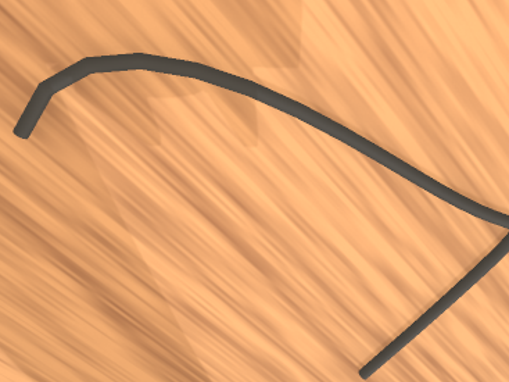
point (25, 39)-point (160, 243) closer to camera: Point (25, 39)
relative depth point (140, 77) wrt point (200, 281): -1.3 inches
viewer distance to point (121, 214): 7.7 inches
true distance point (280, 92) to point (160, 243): 3.4 inches
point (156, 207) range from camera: 7.7 inches
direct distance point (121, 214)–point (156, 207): 0.6 inches
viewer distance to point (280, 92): 7.0 inches
